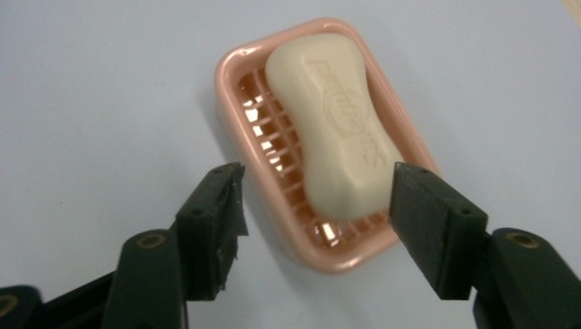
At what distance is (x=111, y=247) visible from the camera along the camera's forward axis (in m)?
0.15

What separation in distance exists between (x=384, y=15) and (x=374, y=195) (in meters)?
0.14

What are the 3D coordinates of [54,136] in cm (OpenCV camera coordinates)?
(-12.7, -1.5, 15.9)

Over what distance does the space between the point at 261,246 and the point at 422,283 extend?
0.10m

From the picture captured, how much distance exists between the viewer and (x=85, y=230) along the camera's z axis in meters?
0.15

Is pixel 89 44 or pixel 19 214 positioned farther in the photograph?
pixel 89 44

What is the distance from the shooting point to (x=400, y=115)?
16.1 cm

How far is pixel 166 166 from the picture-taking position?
164 mm

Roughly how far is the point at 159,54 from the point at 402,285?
0.20 meters

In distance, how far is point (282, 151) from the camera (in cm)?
15.5

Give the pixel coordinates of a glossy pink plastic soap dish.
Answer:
[235,76]

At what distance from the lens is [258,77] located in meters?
0.16

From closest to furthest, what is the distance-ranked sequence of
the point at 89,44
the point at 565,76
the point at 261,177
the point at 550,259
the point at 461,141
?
the point at 550,259, the point at 261,177, the point at 89,44, the point at 461,141, the point at 565,76

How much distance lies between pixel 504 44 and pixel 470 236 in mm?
211

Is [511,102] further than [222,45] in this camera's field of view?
Yes

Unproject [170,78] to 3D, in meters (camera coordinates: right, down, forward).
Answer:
(-0.070, -0.050, 0.174)

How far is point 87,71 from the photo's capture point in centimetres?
16.9

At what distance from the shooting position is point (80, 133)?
0.16 metres
